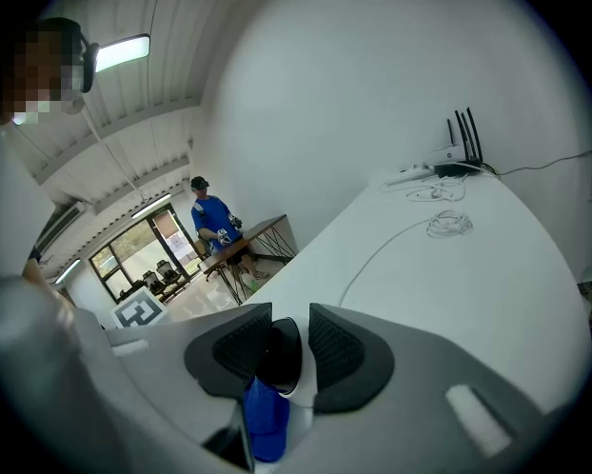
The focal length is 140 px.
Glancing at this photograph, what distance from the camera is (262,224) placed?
169.0 cm

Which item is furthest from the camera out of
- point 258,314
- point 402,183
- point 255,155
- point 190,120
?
point 190,120

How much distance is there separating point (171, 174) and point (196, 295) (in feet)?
9.78

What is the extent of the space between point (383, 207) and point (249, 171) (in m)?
1.46

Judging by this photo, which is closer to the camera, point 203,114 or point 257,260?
point 203,114

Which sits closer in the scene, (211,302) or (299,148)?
(299,148)

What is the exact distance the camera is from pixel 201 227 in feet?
4.58

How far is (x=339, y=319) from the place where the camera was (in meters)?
0.08

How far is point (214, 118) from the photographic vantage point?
4.362 feet

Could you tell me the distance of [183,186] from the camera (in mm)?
3682

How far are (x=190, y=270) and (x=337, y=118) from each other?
537.0 cm

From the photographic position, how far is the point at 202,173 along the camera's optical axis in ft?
8.15

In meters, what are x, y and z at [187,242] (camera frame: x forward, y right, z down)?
(4.097, -3.612, 0.186)

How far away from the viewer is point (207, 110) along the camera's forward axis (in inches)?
52.37

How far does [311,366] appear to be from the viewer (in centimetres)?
14.1

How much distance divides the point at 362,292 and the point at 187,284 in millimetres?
5046

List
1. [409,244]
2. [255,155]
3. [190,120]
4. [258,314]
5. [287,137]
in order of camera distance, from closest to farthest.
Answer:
[258,314], [409,244], [287,137], [255,155], [190,120]

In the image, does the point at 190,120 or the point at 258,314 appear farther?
the point at 190,120

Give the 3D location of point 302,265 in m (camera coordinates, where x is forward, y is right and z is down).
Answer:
(0.392, 0.017, 0.078)

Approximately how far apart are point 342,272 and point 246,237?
1.31 metres

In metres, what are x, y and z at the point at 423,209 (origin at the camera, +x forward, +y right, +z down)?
(0.307, 0.337, -0.070)

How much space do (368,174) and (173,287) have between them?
5.21 metres

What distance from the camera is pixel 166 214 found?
365.3 centimetres
